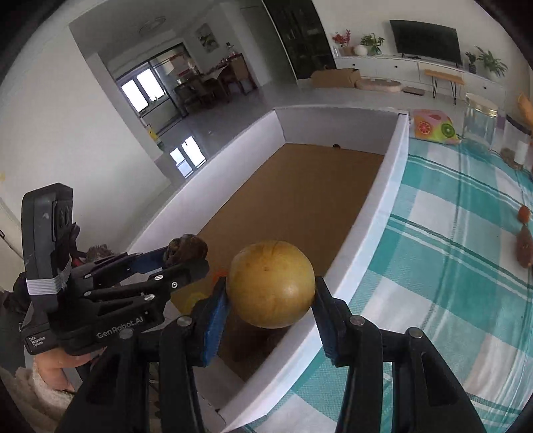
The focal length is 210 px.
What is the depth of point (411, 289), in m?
0.20
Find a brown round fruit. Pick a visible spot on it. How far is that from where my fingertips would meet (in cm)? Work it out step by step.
Where the fingertips would meet: pixel (271, 285), depth ~ 12.9 cm
Brown round fruit: pixel (270, 278), depth ~ 9.7 cm
Forward = object depth - fingertip depth = 9.7 - 12.9 = -3.2 cm
Right of the fingertips ~ -0.1 cm
Down from the fingertips ~ -1.3 cm
Distance = sqrt(forward**2 + right**2 + down**2) = sqrt((-3.2)**2 + (-0.1)**2 + (-1.3)**2) = 3.5 cm
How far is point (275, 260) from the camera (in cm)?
10.1
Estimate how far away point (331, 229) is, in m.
0.28
